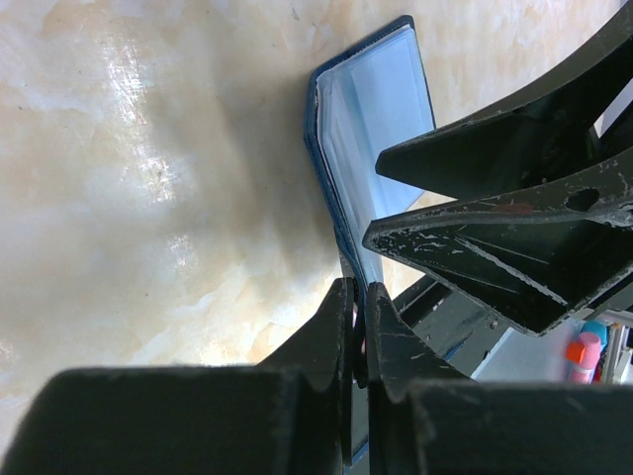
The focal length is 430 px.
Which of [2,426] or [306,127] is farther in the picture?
[306,127]

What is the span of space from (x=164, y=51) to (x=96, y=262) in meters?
0.076

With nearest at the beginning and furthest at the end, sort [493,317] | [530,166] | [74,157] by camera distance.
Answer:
[74,157] → [530,166] → [493,317]

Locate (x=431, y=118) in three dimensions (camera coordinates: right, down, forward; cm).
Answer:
(7.3, -7.5, 26.3)

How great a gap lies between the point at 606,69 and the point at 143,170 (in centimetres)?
17.0

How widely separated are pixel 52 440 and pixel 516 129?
17.9 cm

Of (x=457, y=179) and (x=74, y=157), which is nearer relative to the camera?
(x=74, y=157)

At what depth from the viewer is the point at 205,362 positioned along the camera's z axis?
0.195 meters

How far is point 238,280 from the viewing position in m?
0.197

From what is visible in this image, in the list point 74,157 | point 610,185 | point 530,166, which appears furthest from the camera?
point 530,166

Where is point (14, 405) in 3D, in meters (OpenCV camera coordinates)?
(-0.097, 0.054, 0.147)

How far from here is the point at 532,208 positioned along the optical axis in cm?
12.9

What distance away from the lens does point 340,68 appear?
20.4 centimetres

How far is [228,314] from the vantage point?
19.8 cm

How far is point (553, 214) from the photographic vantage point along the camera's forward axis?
12.4 cm

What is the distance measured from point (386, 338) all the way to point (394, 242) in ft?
0.249

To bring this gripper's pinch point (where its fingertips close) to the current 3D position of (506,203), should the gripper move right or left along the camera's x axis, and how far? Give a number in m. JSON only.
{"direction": "right", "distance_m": 0.048}

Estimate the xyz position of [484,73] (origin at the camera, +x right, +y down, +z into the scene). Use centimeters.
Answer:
(12.8, -12.5, 31.3)

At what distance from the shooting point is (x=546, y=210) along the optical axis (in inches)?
4.93

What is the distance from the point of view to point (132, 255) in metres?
0.162

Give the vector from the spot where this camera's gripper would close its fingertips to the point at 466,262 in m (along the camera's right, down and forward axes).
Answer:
(0.044, -0.009, 0.014)

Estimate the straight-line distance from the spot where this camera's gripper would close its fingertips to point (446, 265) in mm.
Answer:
42

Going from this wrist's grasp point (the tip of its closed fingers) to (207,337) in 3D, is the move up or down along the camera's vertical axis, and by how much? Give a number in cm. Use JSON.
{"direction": "down", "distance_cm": 2.5}

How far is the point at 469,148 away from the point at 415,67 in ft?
0.272

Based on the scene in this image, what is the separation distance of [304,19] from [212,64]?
0.171ft

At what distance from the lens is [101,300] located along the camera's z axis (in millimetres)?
158

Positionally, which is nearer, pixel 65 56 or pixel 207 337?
pixel 65 56
